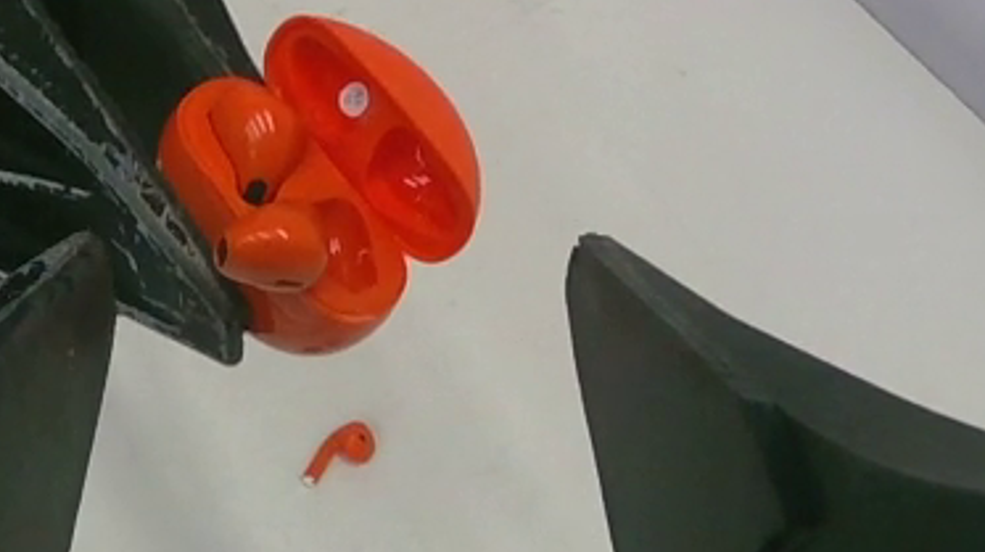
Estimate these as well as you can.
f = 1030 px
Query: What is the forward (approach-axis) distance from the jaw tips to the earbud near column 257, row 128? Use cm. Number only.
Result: 2.3
